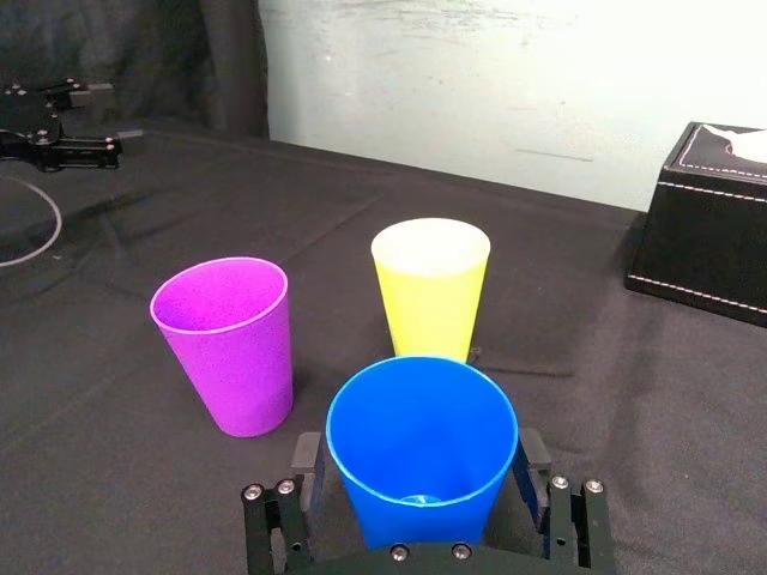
Prompt: 1 inch of clearance, enough for the purple cup at <229, 342>?
Response: no

Prompt: Figure out the length of the purple cup at <229, 342>. Answer in inches.
Response: Approximately 3.6 inches.

Prompt: Which is further into the scene, the lime-yellow cup at <430, 289> or the blue cup at <422, 409>?
Response: I'd go with the lime-yellow cup.

Prompt: In this picture, how far from the camera is the purple cup at <229, 342>? Answer in inches.
Response: Estimated at 8.1 inches.

